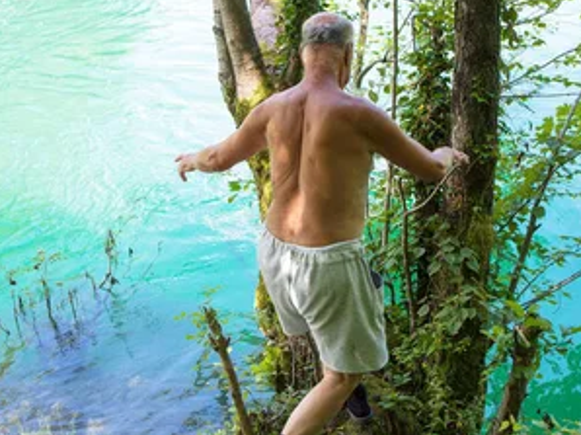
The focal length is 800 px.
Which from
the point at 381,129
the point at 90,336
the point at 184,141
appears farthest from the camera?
the point at 184,141

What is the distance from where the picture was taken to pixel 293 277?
3496 mm

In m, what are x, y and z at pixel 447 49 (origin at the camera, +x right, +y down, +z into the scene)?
(0.84, -0.91, 4.31)

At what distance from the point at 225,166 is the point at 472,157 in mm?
1156

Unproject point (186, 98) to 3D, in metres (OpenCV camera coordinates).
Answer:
(-1.67, -1.90, 12.66)

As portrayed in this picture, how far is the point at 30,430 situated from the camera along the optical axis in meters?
5.97

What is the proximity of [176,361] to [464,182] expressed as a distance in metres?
3.85

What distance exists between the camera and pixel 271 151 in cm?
353

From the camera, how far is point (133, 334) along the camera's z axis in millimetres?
7242

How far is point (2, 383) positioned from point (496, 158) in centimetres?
469

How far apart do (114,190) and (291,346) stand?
6.27m

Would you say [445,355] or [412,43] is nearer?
[445,355]

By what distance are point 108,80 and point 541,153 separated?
33.1ft

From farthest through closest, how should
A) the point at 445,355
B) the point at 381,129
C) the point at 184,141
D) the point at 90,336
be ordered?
the point at 184,141, the point at 90,336, the point at 445,355, the point at 381,129

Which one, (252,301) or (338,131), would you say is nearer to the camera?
(338,131)

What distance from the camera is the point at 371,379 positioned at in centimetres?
396

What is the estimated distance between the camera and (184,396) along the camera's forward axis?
640cm

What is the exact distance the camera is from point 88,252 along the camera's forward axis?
864 cm

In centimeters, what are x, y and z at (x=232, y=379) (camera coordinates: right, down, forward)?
(-27, 75, 371)

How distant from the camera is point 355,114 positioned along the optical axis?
127 inches

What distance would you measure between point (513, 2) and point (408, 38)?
132 centimetres

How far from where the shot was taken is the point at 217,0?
4853 mm

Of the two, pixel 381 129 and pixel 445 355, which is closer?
pixel 381 129
